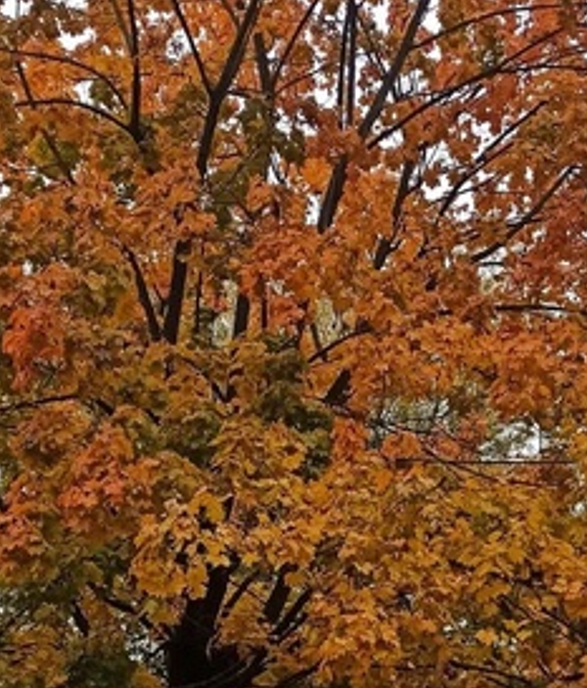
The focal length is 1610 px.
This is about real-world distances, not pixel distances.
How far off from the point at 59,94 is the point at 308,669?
4476 mm

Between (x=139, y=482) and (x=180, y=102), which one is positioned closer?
(x=139, y=482)

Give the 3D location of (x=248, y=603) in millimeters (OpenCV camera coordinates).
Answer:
(-335, 1908, 11724)

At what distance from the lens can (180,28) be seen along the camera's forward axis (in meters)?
13.3

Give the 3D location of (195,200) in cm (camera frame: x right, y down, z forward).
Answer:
(-61, -88, 1009)

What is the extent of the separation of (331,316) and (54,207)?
13.3ft

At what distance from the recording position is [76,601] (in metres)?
9.72

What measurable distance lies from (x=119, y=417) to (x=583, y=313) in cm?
448

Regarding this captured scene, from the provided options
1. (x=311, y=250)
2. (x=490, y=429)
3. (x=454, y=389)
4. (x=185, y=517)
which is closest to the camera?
(x=185, y=517)

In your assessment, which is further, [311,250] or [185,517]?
[311,250]

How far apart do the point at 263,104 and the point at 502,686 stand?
416cm

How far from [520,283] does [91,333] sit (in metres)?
4.65

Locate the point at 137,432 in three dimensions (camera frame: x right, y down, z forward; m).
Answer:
(-0.88, 0.50, 9.04)

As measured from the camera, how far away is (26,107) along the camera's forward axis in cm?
1091

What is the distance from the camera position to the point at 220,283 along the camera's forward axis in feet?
38.1

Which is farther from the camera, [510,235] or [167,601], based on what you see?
[510,235]

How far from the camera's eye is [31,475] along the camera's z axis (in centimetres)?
883

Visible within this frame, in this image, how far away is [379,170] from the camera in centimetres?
1246

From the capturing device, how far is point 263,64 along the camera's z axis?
41.0 feet

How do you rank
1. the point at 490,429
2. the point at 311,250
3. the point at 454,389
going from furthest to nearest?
the point at 490,429
the point at 454,389
the point at 311,250

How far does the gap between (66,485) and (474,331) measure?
3028 millimetres

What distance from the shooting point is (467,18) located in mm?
11990

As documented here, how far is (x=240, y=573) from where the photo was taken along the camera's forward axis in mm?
10948
